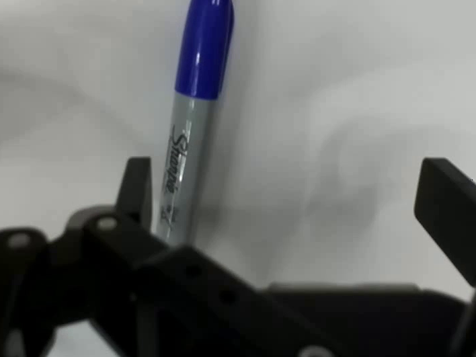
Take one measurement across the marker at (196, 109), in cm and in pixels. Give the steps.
Real size ~ 1.8 cm
Edges: (173, 105), (215, 113)
Size in pixels = sqrt((215 - 173)**2 + (113 - 105)**2) = 43 px
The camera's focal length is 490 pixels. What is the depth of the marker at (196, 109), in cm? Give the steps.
Depth = focal length * real size / size in pixels = 490 * 1.8 / 43 = 20.5 cm
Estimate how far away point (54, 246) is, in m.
0.12
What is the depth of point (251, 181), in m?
0.23
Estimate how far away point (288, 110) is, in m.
0.22
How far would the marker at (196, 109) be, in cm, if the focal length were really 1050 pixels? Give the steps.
Depth = focal length * real size / size in pixels = 1050 * 1.8 / 43 = 44.0 cm
